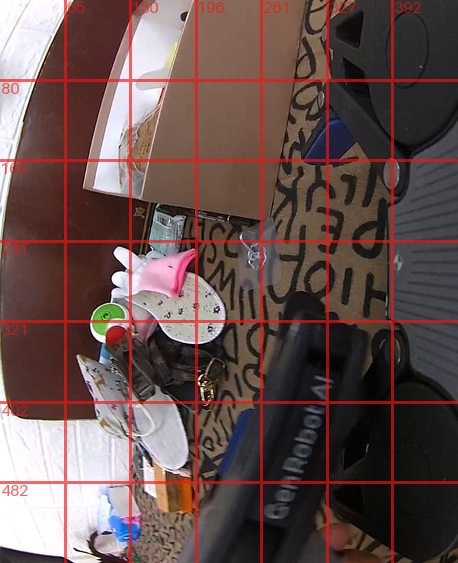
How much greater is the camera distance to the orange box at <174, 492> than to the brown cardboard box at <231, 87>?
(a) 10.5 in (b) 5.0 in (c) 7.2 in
b
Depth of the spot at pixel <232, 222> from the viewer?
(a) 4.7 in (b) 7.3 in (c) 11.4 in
c
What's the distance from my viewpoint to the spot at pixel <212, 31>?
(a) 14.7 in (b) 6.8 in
b
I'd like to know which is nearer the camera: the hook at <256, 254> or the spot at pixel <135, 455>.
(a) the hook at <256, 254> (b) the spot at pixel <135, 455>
a
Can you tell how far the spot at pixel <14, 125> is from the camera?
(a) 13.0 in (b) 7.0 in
a
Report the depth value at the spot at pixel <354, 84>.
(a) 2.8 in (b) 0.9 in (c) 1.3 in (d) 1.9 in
a
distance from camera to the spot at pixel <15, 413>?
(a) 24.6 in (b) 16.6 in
b
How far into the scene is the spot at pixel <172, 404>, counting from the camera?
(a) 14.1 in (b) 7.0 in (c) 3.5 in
a
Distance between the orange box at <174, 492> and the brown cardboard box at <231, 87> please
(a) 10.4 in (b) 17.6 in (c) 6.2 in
b
